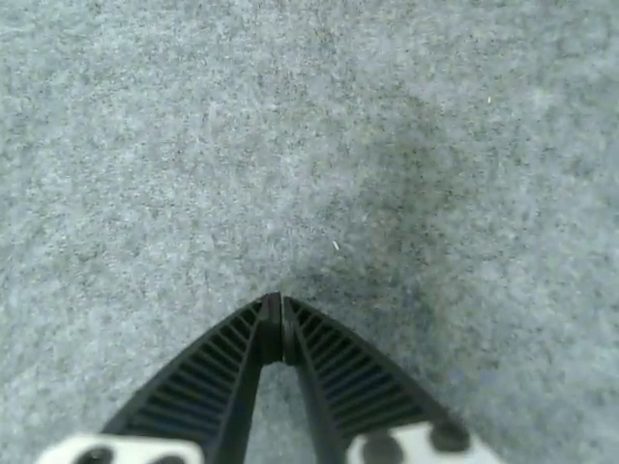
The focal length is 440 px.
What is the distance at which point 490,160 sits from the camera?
0.578 ft

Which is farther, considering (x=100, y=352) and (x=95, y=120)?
(x=95, y=120)

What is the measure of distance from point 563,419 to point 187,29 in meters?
0.21

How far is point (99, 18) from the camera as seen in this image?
196 mm

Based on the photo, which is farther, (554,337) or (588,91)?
(588,91)

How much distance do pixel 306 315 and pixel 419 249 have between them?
0.07 meters

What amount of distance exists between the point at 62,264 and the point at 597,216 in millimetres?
203

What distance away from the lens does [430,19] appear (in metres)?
0.20

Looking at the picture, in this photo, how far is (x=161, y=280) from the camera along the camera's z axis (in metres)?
0.16

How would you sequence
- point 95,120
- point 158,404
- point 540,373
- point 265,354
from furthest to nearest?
point 95,120 → point 540,373 → point 265,354 → point 158,404

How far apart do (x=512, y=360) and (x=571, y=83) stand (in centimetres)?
12.1

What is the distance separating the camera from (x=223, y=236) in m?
0.17

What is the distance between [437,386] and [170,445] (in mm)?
107

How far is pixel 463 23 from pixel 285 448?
18.9 cm

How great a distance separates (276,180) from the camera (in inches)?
6.81

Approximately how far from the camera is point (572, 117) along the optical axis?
18.3cm

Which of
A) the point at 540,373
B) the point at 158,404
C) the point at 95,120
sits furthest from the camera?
the point at 95,120

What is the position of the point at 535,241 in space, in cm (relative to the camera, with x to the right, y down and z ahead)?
(8.6, 0.3, 16.6)

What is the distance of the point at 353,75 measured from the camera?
18.8 centimetres

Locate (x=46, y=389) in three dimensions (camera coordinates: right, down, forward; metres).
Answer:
(-0.089, 0.053, 0.149)

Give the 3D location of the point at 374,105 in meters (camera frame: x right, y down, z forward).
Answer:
(0.028, -0.053, 0.183)

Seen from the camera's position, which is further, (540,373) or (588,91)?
(588,91)

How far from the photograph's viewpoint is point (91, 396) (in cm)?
14.8
